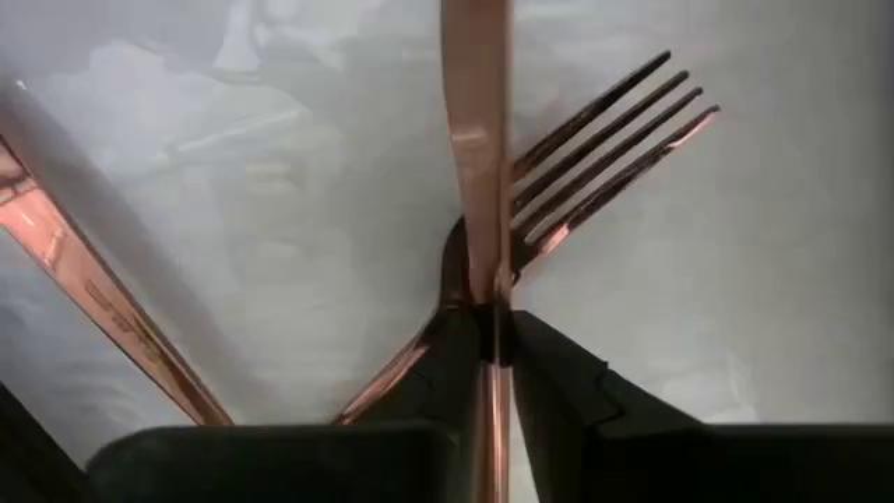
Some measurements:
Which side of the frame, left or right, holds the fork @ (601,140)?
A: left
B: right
B
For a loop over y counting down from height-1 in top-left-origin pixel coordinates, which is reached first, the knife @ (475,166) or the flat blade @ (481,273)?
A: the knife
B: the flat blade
B
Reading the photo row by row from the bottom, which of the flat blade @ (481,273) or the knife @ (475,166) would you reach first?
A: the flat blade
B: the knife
A
